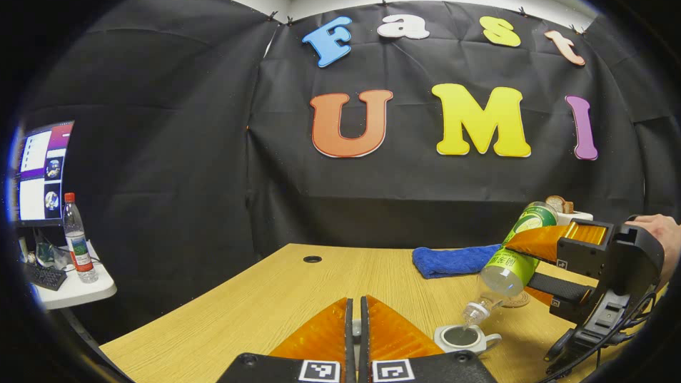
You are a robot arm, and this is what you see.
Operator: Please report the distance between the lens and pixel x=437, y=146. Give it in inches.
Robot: Around 27.4 in.
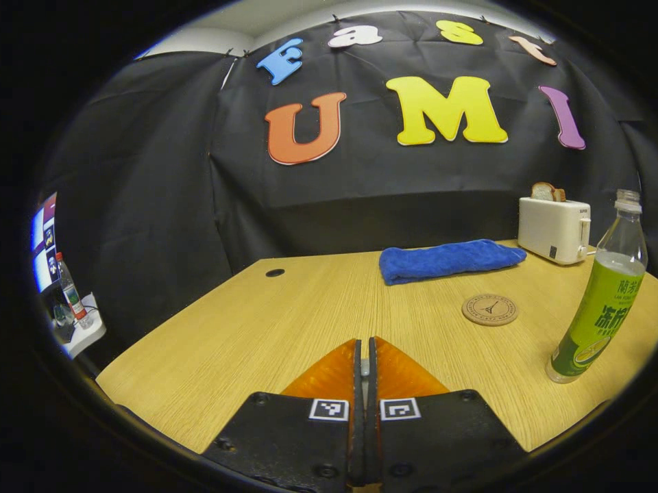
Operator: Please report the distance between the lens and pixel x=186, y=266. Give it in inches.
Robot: Around 27.8 in.
